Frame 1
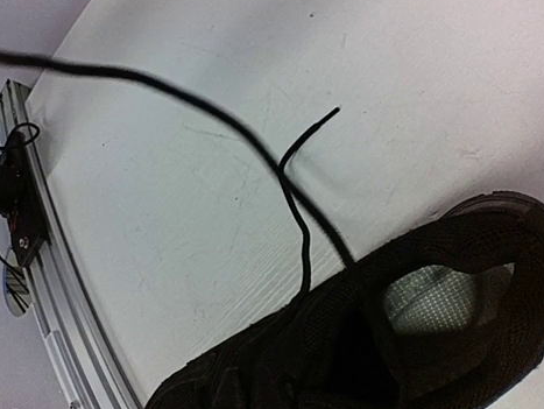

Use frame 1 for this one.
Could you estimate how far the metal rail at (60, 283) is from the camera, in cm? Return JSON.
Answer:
{"value_cm": 37.9}
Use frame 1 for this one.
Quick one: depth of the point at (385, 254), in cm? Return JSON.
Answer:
{"value_cm": 14.9}
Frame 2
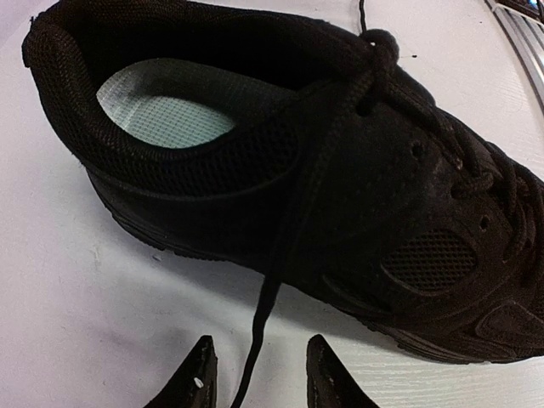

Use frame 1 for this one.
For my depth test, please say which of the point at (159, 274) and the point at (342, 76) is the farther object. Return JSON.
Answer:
{"value": "point at (159, 274)"}
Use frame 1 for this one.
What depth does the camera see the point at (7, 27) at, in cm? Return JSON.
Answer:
{"value_cm": 44.1}
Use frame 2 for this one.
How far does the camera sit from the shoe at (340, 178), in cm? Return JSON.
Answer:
{"value_cm": 5.8}
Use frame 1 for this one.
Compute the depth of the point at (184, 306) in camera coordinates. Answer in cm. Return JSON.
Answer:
{"value_cm": 30.3}
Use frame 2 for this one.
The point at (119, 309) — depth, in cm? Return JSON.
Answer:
{"value_cm": 13.6}
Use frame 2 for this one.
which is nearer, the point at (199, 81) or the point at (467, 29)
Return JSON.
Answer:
{"value": "point at (199, 81)"}
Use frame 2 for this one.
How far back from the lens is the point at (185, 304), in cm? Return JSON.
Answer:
{"value_cm": 13.6}
